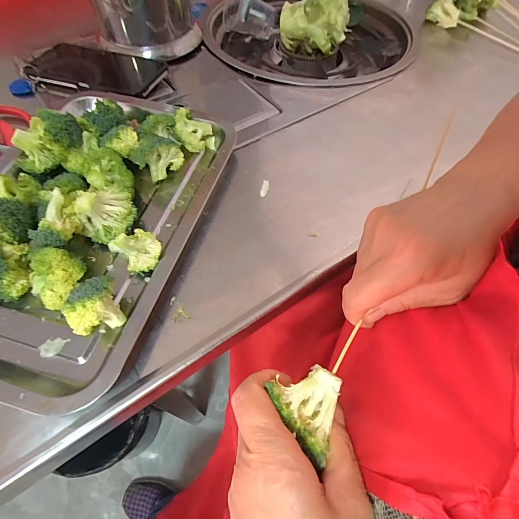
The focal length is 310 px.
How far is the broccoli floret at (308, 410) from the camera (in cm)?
17.9
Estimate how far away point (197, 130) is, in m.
0.321
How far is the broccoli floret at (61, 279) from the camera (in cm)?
24.1
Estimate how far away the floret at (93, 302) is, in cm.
22.8
